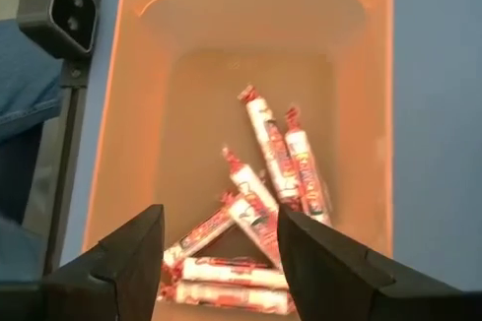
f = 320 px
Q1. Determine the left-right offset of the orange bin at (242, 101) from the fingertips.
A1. 0.8 inches right

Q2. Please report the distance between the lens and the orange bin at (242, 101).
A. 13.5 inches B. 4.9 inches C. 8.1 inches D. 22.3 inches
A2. C.

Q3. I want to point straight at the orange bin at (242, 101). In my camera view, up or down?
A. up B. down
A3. A.

